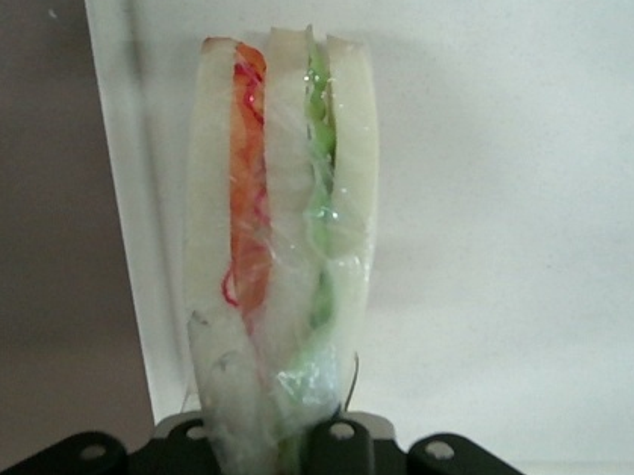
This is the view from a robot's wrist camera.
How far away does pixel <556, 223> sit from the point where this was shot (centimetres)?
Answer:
about 22.3 centimetres
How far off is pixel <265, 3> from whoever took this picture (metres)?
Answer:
about 0.191 metres
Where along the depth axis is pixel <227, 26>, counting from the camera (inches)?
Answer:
about 7.6 inches
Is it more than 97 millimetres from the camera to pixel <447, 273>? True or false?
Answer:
true
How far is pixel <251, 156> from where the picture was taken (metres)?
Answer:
about 0.135 metres
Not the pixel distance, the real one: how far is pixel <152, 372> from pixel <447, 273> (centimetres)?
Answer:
about 13.1 centimetres
